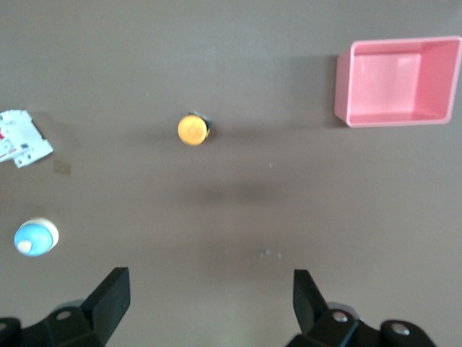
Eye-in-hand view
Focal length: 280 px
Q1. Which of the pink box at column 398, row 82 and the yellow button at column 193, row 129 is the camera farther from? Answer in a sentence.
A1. Comparing the yellow button at column 193, row 129 and the pink box at column 398, row 82, the more distant object is the pink box.

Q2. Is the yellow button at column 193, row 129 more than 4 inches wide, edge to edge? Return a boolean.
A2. false

